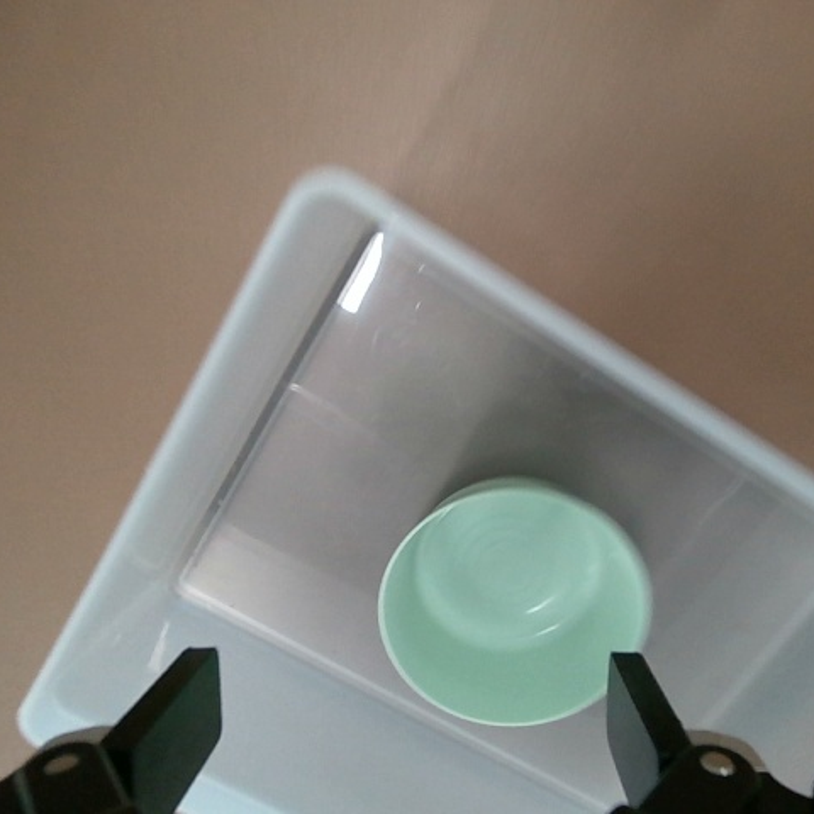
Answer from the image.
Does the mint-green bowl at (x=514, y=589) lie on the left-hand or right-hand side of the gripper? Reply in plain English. Right!
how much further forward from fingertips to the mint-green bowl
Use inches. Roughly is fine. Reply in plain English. The mint-green bowl is 7 inches ahead.
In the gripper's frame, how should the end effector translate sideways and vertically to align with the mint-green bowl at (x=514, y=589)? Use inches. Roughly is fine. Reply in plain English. Move the gripper 2 inches right and 2 inches down.
